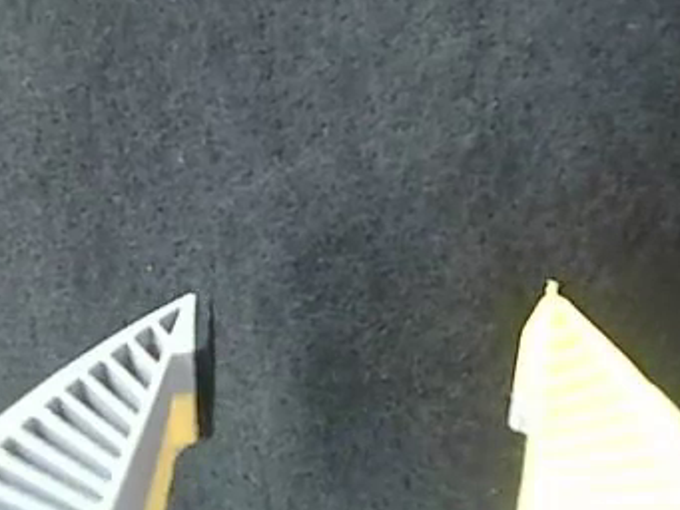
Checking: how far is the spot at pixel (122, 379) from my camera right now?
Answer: Roughly 0.103 meters
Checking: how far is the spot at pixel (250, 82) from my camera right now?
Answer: Roughly 0.139 meters
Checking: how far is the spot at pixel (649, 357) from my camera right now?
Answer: Roughly 0.134 meters
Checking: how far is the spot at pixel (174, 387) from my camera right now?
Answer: Roughly 0.107 meters
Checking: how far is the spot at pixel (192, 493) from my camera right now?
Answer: Roughly 0.146 meters
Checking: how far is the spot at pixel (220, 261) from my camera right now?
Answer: Roughly 0.142 meters
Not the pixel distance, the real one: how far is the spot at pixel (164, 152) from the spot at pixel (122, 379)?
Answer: Roughly 0.050 meters
